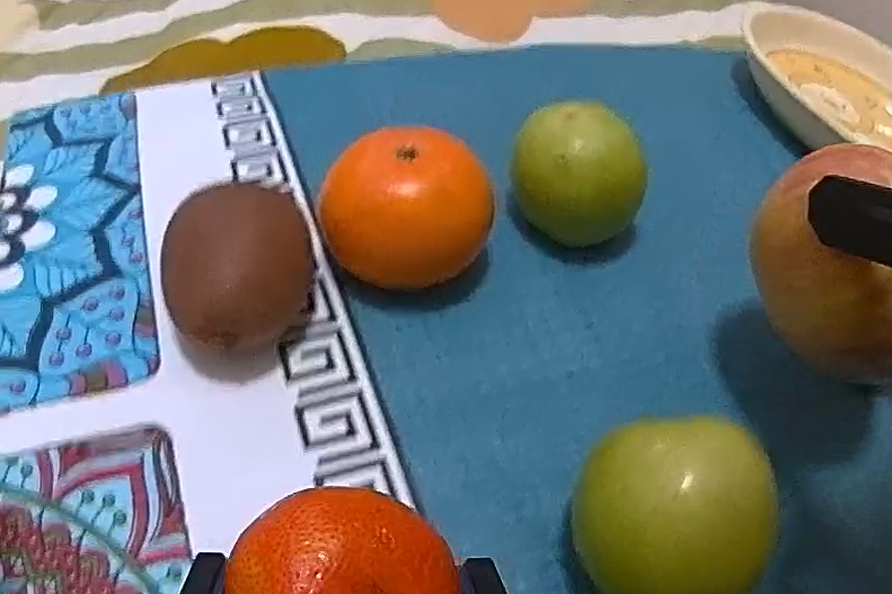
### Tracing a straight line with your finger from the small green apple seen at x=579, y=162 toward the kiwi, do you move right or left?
Left

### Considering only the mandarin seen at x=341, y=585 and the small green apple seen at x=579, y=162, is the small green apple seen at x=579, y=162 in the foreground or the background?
The background

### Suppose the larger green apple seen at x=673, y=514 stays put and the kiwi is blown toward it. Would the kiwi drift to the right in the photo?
Yes

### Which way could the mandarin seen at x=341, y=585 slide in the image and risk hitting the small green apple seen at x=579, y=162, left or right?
Right

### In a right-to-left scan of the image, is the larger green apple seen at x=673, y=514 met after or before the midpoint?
Before

